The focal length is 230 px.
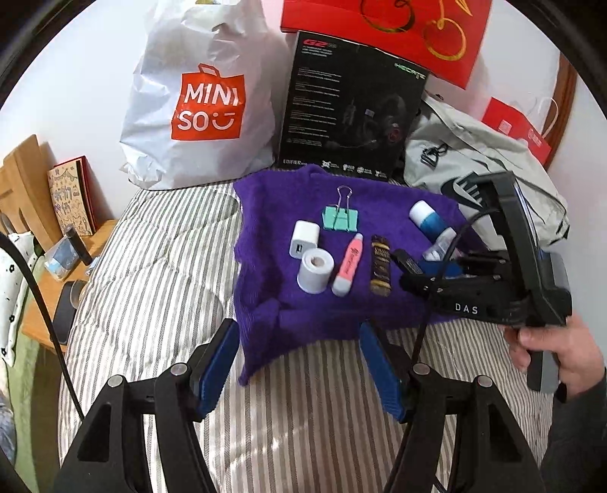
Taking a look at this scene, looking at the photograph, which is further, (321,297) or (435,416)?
(321,297)

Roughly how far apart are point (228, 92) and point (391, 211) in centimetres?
27.3

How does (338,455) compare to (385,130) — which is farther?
(385,130)

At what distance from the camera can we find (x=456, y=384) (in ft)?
0.21

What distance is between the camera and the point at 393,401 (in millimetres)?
66

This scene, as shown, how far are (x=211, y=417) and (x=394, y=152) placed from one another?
0.44 metres

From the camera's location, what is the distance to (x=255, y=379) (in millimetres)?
164

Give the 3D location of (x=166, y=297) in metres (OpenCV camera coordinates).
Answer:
(-0.128, 0.032, 0.196)

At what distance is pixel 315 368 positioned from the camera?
0.18 m

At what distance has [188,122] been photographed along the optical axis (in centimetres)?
21.2

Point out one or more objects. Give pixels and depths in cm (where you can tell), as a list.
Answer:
- bar (381, 265): 24.1 cm
- towel (266, 227): 24.4 cm
- grey bag (474, 159): 29.8 cm
- black headset box (353, 113): 29.5 cm
- wooden shelf (41, 314)
- white shopping bag (205, 102): 19.9 cm

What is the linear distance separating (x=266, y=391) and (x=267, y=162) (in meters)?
0.32

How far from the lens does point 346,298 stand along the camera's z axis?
220 mm

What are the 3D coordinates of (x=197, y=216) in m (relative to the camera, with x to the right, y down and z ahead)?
(-0.129, -0.059, 0.271)

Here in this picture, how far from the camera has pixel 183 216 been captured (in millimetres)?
267

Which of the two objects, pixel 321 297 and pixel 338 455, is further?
pixel 321 297

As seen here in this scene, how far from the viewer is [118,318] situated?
17.0cm

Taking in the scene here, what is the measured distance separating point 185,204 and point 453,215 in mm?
414
